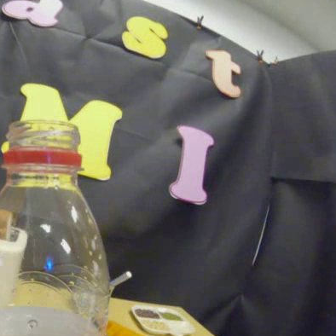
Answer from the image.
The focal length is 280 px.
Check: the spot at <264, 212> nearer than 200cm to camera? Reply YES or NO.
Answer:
YES
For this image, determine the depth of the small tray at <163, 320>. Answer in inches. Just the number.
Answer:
24.1
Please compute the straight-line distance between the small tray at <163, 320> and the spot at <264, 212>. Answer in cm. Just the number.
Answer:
74.2
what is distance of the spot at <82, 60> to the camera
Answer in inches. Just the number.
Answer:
35.7
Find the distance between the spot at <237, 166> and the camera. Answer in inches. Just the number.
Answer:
44.6
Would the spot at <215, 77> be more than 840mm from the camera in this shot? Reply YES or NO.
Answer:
YES
